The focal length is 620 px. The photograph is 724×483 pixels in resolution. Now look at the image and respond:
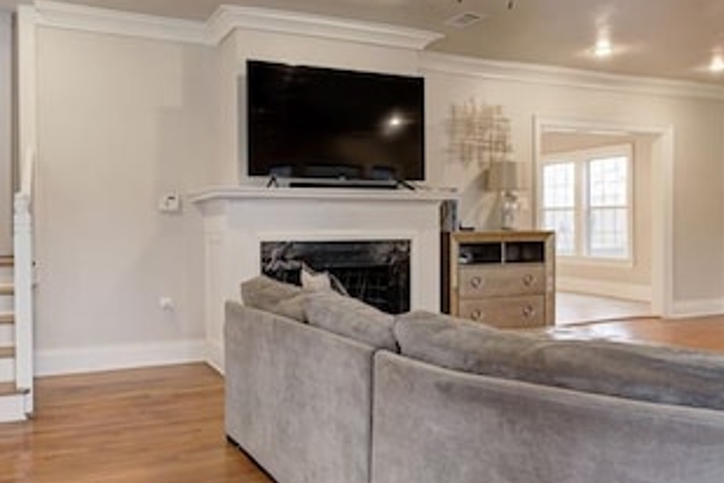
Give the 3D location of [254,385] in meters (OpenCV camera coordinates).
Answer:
(-0.48, 0.62, 2.65)

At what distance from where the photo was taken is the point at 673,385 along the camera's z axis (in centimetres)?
141

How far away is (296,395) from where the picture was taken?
228cm

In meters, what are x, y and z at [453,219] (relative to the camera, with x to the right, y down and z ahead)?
(0.75, -0.20, 5.67)

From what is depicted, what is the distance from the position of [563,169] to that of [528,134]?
3590mm

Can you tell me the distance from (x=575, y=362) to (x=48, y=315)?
3782mm

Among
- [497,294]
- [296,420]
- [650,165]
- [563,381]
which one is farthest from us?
[650,165]

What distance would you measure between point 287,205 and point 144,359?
1.57 m

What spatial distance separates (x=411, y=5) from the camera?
14.6 feet

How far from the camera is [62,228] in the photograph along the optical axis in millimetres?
4194

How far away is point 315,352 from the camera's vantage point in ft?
7.06

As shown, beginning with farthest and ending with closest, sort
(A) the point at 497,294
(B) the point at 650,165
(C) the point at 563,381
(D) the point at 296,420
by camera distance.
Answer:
(B) the point at 650,165 > (A) the point at 497,294 > (D) the point at 296,420 > (C) the point at 563,381

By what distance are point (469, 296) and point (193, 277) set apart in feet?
7.82

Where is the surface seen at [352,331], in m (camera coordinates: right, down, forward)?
(-0.05, 0.29, 2.05)

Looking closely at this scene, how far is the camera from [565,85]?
261 inches

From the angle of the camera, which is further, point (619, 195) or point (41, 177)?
point (619, 195)

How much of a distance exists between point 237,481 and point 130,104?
3.00 m

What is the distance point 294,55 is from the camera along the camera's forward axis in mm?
4581

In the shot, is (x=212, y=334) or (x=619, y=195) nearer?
(x=212, y=334)

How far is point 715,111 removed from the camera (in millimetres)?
7585

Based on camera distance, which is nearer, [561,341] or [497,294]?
[561,341]

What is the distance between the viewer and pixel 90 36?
425 centimetres

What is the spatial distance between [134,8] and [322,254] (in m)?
2.23
